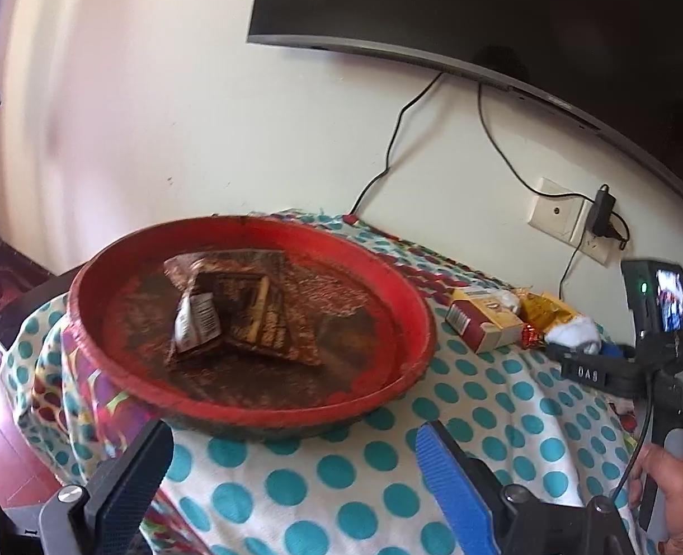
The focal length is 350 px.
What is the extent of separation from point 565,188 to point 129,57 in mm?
995

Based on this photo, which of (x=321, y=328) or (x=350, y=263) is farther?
(x=350, y=263)

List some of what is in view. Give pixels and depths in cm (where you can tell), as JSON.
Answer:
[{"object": "dotted cloth", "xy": [328, 498], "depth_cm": 16.6}, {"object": "red tray", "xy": [244, 403]}]

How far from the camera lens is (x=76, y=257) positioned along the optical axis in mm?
980

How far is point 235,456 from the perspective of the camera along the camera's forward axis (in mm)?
175

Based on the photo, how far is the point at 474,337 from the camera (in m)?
0.345

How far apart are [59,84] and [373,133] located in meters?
1.066

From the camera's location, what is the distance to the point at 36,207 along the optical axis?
38.92 inches

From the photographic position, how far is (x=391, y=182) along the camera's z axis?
579 millimetres

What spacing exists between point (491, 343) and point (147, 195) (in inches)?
32.54

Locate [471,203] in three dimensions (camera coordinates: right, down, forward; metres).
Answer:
(0.221, -0.128, 0.545)

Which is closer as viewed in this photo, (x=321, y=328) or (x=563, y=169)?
(x=321, y=328)

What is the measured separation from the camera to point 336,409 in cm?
18.0

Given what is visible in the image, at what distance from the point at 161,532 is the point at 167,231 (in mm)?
331

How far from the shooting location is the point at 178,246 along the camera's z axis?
38.2 cm

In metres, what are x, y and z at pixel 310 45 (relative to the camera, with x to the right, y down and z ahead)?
(-0.034, -0.369, 0.453)

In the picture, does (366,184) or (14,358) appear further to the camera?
(366,184)

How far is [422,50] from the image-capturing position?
0.397 meters
